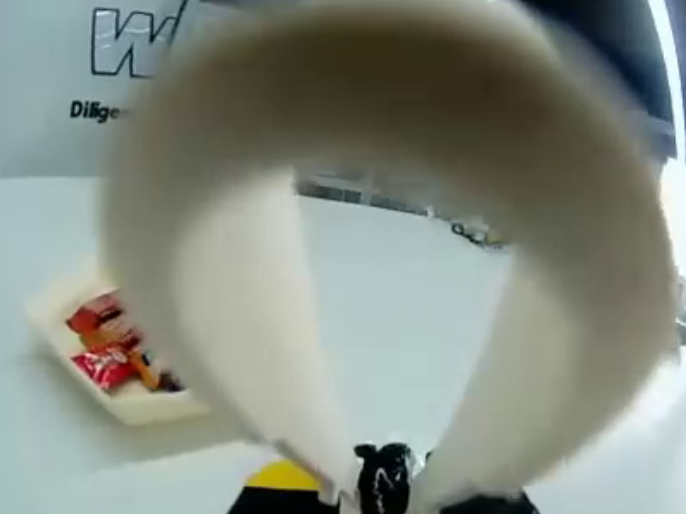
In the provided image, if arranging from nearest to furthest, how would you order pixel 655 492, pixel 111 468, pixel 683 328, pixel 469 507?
pixel 469 507 < pixel 111 468 < pixel 655 492 < pixel 683 328

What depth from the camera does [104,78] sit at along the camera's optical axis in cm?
169.4

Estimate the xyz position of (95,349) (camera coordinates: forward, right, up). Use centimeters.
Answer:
(17.2, -14.6, -4.8)

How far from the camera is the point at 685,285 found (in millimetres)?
2147

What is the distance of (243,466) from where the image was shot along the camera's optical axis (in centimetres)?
15.6

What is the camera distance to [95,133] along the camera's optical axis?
1.801m

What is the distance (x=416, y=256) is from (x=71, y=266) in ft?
1.816

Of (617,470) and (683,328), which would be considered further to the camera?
(683,328)

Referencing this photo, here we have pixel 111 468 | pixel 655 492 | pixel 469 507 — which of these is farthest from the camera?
pixel 655 492

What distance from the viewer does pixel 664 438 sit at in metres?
0.232

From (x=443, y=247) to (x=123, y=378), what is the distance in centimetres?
74.7

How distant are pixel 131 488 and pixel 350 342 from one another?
8.54 inches

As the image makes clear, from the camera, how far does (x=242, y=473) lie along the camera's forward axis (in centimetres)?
15.1

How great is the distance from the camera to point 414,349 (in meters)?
0.322

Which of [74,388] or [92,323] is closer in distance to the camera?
[74,388]

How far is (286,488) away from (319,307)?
27.8 centimetres

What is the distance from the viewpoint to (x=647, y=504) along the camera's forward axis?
14.9 cm

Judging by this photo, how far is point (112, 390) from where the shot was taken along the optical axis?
0.157m

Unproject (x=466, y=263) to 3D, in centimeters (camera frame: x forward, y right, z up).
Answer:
(73.0, 25.6, -1.0)

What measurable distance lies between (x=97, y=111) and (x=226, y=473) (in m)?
2.413

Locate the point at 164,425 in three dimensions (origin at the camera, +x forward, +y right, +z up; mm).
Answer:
(163, -98, -86)

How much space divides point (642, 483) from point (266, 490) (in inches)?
11.75

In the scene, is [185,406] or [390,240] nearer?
[185,406]
